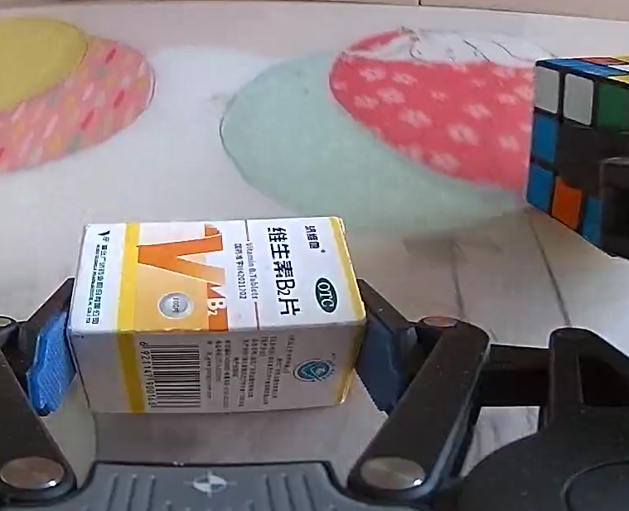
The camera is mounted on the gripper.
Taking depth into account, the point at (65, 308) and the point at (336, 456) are 0.069 metres apart.
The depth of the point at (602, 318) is 0.172 metres.
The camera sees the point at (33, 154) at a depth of 0.221 metres.
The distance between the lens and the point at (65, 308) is 0.118 metres.
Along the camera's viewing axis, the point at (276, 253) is 0.133 metres out.
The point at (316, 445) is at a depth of 0.141 metres.
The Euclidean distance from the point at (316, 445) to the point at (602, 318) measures 0.095 metres.
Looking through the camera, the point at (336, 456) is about 0.139 metres away.
